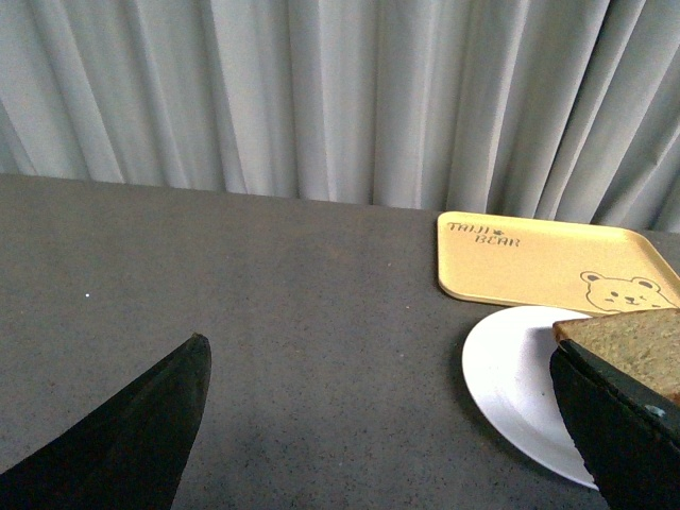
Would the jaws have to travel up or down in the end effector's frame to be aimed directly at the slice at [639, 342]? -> Down
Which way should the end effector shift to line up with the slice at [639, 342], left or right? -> Right
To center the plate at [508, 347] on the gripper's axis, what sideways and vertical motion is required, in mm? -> Right by 160 mm, then down by 217 mm
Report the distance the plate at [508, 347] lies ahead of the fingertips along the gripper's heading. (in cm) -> 24.4 cm
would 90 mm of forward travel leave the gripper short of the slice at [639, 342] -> Yes
